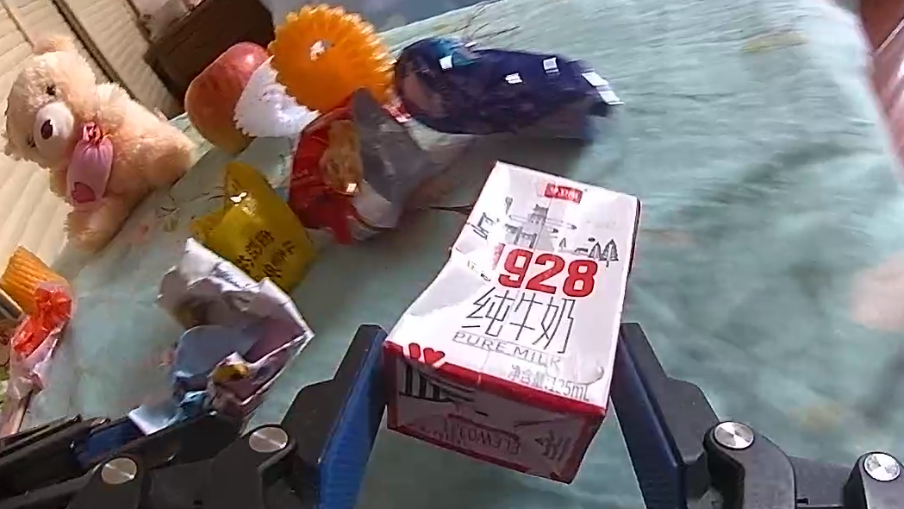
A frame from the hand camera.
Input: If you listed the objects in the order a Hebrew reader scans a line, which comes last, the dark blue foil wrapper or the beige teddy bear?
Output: the beige teddy bear
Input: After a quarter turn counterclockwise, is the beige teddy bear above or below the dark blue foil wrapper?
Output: below
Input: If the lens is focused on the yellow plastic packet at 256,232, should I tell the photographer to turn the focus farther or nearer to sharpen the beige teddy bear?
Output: farther
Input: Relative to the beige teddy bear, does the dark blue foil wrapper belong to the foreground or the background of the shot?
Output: the foreground
